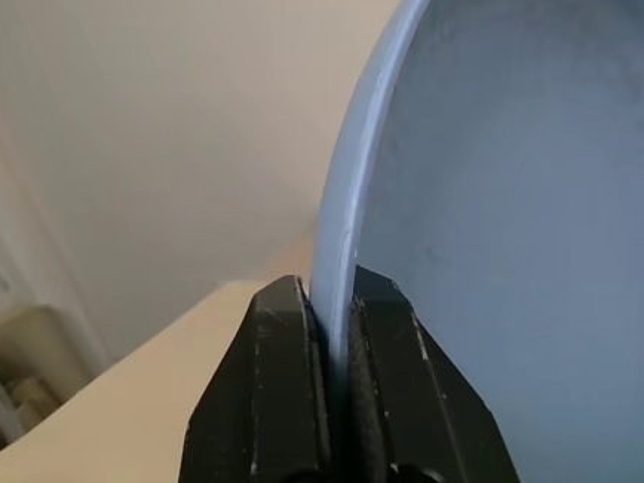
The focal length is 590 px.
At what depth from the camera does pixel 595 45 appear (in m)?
0.17

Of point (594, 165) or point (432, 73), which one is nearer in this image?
point (432, 73)

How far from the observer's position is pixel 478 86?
0.447ft

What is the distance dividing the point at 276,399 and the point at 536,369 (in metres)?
0.11

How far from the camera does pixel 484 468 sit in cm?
6.3

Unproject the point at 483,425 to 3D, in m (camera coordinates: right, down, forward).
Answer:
(0.018, 0.020, 0.067)

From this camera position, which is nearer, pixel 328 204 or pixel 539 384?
pixel 328 204

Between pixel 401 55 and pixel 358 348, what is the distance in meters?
0.04

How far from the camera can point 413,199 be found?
4.80 inches

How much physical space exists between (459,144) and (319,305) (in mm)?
69

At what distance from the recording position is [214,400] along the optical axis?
6.6cm

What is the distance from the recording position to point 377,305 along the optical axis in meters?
0.08

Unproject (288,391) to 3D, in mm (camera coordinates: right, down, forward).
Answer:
(-4, 17, 65)

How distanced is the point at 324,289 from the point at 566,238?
11.1cm

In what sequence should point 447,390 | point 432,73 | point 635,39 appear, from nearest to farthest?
1. point 447,390
2. point 432,73
3. point 635,39

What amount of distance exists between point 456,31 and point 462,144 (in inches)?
0.94

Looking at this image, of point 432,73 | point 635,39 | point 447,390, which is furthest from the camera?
point 635,39

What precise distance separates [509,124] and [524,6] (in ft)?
0.09

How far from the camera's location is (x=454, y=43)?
0.413 ft

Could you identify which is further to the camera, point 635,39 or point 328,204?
point 635,39

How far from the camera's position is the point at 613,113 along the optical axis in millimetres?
177

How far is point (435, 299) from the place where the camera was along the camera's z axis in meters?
0.12

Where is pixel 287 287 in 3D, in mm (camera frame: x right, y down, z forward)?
(-5, 6, 81)
